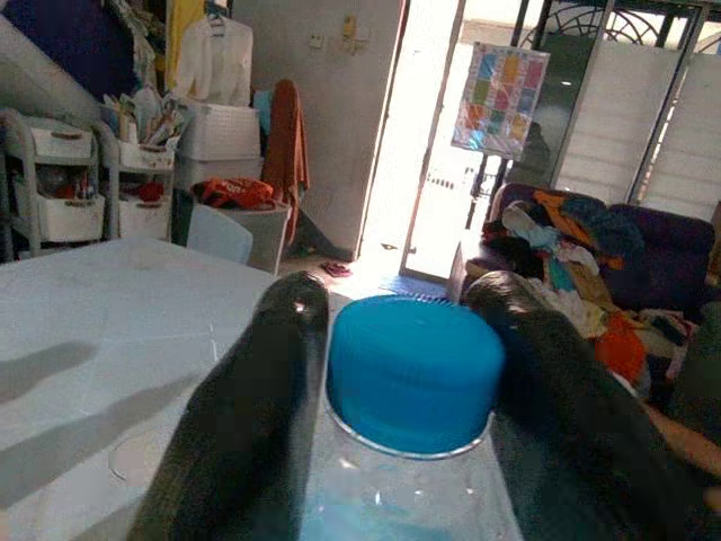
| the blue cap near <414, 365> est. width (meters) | 0.028 |
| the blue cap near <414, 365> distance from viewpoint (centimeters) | 7.0 |
